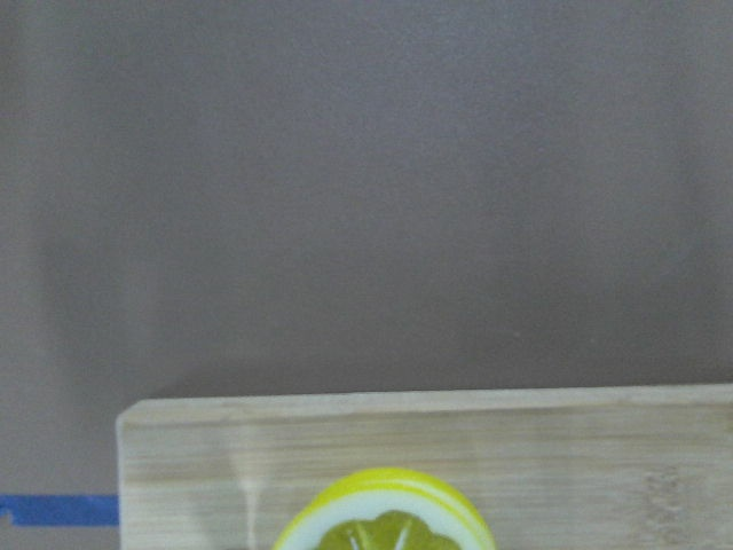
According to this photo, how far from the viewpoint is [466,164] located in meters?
0.166

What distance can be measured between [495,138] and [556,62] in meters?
0.030

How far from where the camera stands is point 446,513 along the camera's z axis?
13.1cm

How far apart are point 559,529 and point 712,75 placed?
14.7 centimetres

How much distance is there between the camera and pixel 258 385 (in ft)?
0.548

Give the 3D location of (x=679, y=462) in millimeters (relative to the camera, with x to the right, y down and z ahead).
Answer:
(90, 55, 152)

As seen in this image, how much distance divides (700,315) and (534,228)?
0.060 metres

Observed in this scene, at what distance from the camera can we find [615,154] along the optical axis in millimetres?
166

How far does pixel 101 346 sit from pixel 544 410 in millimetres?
136

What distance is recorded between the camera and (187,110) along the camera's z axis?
0.539ft

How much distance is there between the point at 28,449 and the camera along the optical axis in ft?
0.550

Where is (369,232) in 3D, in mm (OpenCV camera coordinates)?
(0, -13, 166)

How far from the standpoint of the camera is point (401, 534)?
0.130 metres

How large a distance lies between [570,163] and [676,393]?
7.6 cm

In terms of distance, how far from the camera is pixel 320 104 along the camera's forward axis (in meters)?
0.165

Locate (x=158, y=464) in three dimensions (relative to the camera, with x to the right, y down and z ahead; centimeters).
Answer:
(-6.0, 5.5, 15.1)

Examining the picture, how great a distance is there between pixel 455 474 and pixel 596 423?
0.141 feet

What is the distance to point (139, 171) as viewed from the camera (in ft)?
0.541
